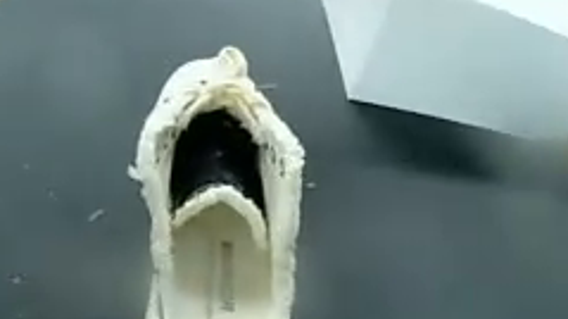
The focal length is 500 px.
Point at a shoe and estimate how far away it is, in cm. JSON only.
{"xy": [215, 172], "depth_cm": 28.6}
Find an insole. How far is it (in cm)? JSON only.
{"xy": [222, 315], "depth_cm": 28.1}
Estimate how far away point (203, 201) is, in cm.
26.9
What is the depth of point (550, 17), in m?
0.531
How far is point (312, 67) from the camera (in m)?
0.502
